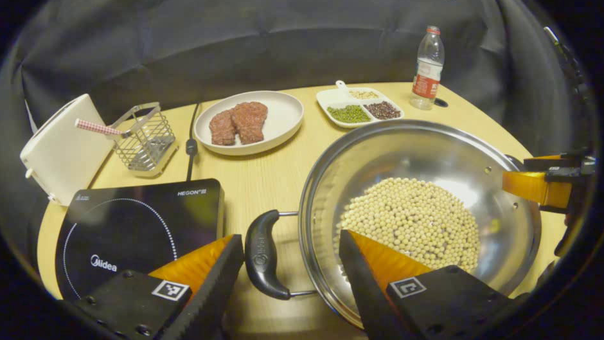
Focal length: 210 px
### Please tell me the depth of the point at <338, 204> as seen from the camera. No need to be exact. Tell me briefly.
The estimated depth of the point at <338, 204> from the camera is 215 mm.

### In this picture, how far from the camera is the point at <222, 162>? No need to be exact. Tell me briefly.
From the lens, the point at <222, 162> is about 328 mm away.

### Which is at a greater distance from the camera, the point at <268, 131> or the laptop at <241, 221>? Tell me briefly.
This photo doesn't show any laptop.

